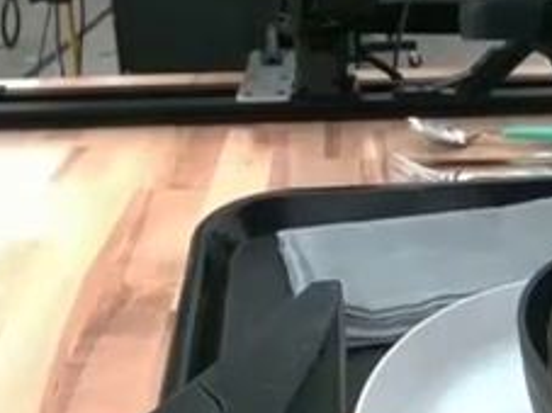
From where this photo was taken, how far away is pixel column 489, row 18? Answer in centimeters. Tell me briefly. About 38.8 cm from the camera.
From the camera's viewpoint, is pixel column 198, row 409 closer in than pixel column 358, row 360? Yes.
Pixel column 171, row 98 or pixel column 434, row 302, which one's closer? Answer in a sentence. Pixel column 434, row 302 is closest.
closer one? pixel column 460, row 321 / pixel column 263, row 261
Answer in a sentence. Pixel column 460, row 321 is the nearer one.
